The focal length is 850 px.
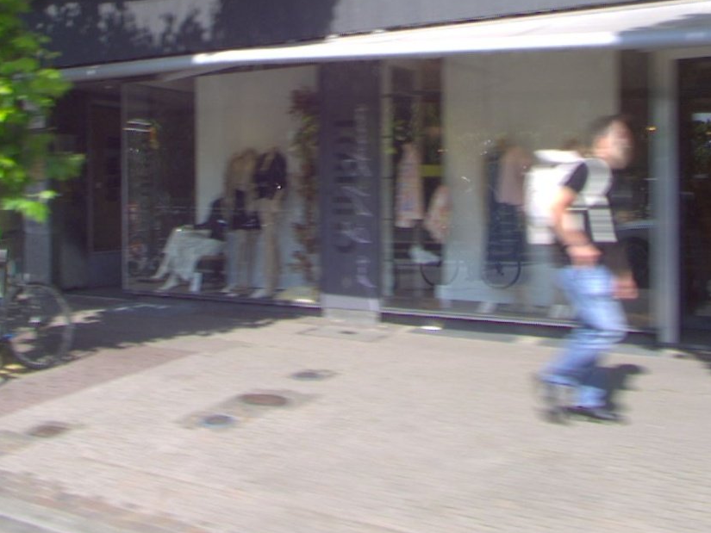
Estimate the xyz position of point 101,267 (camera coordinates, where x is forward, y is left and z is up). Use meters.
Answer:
(11.31, 3.47, -0.02)

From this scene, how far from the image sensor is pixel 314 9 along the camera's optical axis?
332 inches

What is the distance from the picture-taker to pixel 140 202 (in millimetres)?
12300

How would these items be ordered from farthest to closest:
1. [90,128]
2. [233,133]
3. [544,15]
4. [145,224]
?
[145,224] > [90,128] > [233,133] > [544,15]

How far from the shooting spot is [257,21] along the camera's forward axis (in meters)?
8.76

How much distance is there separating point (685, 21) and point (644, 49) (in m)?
0.83

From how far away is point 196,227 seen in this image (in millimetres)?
9862

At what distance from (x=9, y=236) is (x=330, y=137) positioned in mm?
3328

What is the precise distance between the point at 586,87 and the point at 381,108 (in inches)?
76.6

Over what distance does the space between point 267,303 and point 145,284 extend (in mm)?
3599

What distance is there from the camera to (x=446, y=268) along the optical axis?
900cm

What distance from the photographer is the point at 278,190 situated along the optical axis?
9.27 m

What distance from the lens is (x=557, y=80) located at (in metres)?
8.26

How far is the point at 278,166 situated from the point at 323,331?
2.05 m

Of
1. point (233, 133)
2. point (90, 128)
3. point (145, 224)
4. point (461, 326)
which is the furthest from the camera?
point (145, 224)

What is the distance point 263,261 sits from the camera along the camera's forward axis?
30.4 ft

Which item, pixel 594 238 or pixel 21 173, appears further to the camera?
pixel 21 173

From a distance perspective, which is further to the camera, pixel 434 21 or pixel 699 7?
pixel 434 21

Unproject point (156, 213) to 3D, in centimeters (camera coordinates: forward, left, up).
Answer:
(1265, 304, 77)

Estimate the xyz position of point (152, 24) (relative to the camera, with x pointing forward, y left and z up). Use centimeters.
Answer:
(938, 233, 266)

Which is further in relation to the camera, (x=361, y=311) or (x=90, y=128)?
(x=90, y=128)

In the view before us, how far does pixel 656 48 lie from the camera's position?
17.5 ft

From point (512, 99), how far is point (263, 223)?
299 cm
